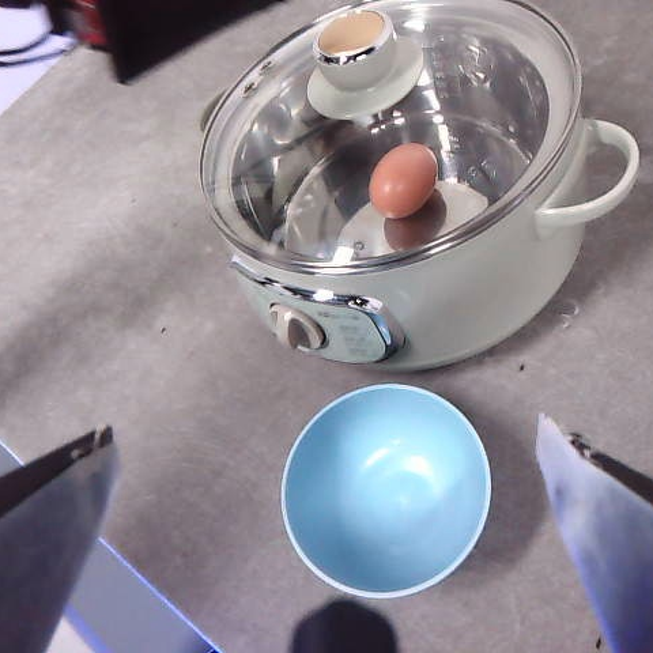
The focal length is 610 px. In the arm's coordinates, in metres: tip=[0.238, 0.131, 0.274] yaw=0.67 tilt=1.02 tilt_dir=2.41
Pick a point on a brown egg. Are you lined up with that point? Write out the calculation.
Brown egg: pixel (404, 181)
Where the gripper would land if lowered vertically: (453, 645)
Error right in the picture: about 0.005 m, after correcting for the viewing angle (in raw pixels, the point is left of the landing spot)
Error up in the picture: about 0.268 m
Picture right, in the arm's axes = (cos(yaw), sin(yaw)) = (cos(0.67), sin(0.67)) = (0.784, 0.621)
Picture up, in the arm's axes = (-sin(yaw), cos(yaw)) = (-0.621, 0.784)
Move = error right * picture right + error up * picture up = 0.005 * (0.784, 0.621) + 0.268 * (-0.621, 0.784) = (-0.163, 0.213) m
New position = tip + move = (0.238, 0.131) + (-0.163, 0.213) = (0.075, 0.344) m
Length of the move = sqrt((-0.163)^2 + 0.213^2) = 0.268 m
Lined up (within 0.02 m)? 0.268 >= 0.02, so no
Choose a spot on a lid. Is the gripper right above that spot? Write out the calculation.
Lid: pixel (487, 95)
Where the gripper would land if lowered vertically: (453, 645)
Error right in the picture: about 0.067 m
Error up in the picture: about 0.322 m
Picture right, in the arm's axes = (cos(yaw), sin(yaw)) = (cos(0.67), sin(0.67)) = (0.784, 0.621)
Picture up, in the arm's axes = (-sin(yaw), cos(yaw)) = (-0.621, 0.784)
Move = error right * picture right + error up * picture up = 0.067 * (0.784, 0.621) + 0.322 * (-0.621, 0.784) = (-0.147, 0.294) m
New position = tip + move = (0.238, 0.131) + (-0.147, 0.294) = (0.091, 0.425) m
Length of the move = sqrt((-0.147)^2 + 0.294^2) = 0.329 m
Lined up (within 0.02 m)? 0.329 >= 0.02, so no
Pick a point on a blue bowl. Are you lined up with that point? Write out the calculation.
Blue bowl: pixel (385, 487)
Where the gripper would land if lowered vertically: (453, 645)
Error right in the picture: about -0.032 m
Error up in the picture: about 0.089 m
Picture right, in the arm's axes = (cos(yaw), sin(yaw)) = (cos(0.67), sin(0.67)) = (0.784, 0.621)
Picture up, in the arm's axes = (-sin(yaw), cos(yaw)) = (-0.621, 0.784)
Move = error right * picture right + error up * picture up = -0.032 * (0.784, 0.621) + 0.089 * (-0.621, 0.784) = (-0.080, 0.050) m
New position = tip + move = (0.238, 0.131) + (-0.080, 0.050) = (0.158, 0.181) m
Length of the move = sqrt((-0.080)^2 + 0.050^2) = 0.094 m
Lined up (within 0.02 m)? 0.094 >= 0.02, so no
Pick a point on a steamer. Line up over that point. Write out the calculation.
Steamer: pixel (487, 301)
Where the gripper would land if lowered vertically: (453, 645)
Error right in the picture: about 0.046 m
Error up in the picture: about 0.165 m
Picture right, in the arm's axes = (cos(yaw), sin(yaw)) = (cos(0.67), sin(0.67)) = (0.784, 0.621)
Picture up, in the arm's axes = (-sin(yaw), cos(yaw)) = (-0.621, 0.784)
Move = error right * picture right + error up * picture up = 0.046 * (0.784, 0.621) + 0.165 * (-0.621, 0.784) = (-0.066, 0.158) m
New position = tip + move = (0.238, 0.131) + (-0.066, 0.158) = (0.172, 0.289) m
Length of the move = sqrt((-0.066)^2 + 0.158^2) = 0.171 m
Lined up before the move (within 0.02 m)? 0.171 >= 0.02, so no
